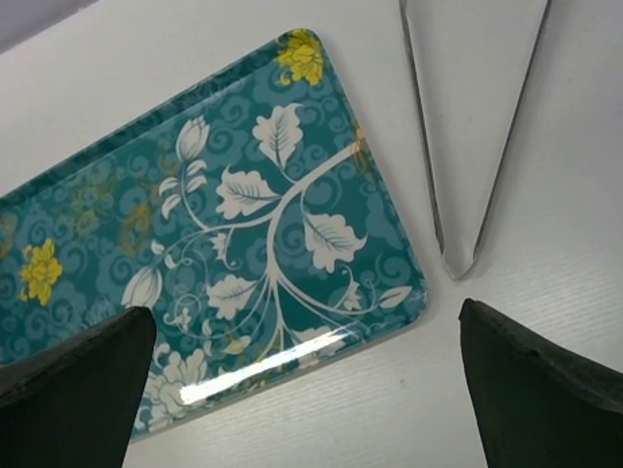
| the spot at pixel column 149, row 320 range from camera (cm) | 14.8 |
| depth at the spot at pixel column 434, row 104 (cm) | 40.6 |
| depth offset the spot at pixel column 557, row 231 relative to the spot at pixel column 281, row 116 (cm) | -9.6 |
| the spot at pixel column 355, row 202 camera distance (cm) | 40.8 |
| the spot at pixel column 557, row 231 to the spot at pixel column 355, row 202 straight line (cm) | 14.4 |
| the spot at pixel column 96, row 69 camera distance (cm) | 54.2 |
